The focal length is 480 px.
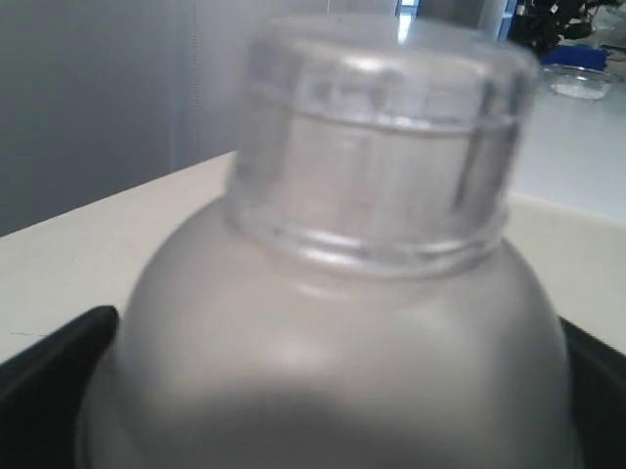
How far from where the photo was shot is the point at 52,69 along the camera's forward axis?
67.2 centimetres

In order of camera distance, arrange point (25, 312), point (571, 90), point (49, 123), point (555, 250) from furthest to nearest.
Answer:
point (571, 90)
point (49, 123)
point (555, 250)
point (25, 312)

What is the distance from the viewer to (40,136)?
68.9cm

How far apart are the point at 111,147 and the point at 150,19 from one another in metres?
0.213

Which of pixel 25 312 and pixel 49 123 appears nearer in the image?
pixel 25 312

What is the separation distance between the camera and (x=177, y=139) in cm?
90.7

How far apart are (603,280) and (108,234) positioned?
1.521 ft

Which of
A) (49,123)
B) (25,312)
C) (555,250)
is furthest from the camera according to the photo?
(49,123)

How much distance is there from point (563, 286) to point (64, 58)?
68.3 cm

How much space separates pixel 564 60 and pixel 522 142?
158.9 cm

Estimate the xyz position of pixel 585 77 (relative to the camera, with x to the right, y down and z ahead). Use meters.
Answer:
(0.793, -0.392, 1.410)

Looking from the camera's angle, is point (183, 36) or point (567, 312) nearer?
point (567, 312)

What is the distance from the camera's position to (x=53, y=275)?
385 mm

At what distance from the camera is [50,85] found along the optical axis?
0.677 meters

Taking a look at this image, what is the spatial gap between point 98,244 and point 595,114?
119.0 centimetres

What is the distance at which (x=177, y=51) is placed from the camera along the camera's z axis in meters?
0.838

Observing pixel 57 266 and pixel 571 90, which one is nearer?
pixel 57 266

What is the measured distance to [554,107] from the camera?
1.213 metres

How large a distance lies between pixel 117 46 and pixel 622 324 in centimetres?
73.4

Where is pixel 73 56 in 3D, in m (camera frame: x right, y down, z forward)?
(-0.337, -0.222, 0.690)

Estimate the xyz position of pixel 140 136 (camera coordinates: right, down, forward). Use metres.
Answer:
(-0.294, -0.132, 0.832)

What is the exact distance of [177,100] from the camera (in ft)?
2.868

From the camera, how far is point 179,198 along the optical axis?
535 millimetres
